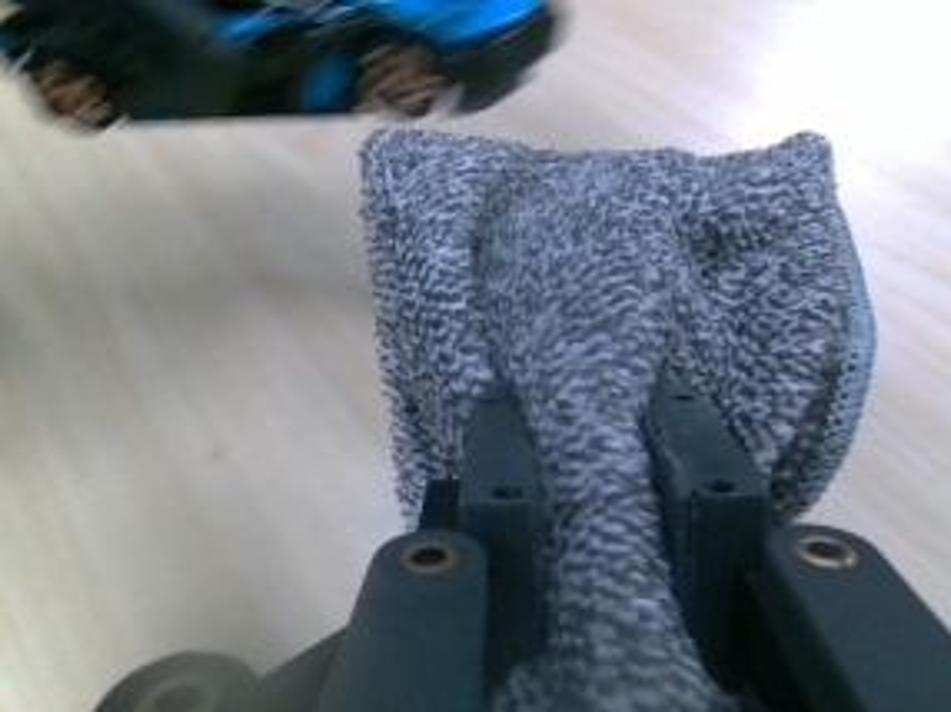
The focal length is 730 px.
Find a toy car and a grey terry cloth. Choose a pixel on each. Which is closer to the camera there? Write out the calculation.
Toy car: at (137, 58), depth ≈ 16.3 cm
Grey terry cloth: at (580, 271), depth ≈ 10.7 cm
Depths: 10.7 < 16.3
Closer: grey terry cloth
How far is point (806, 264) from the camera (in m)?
0.116
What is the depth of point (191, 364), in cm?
23.5
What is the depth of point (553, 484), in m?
0.087
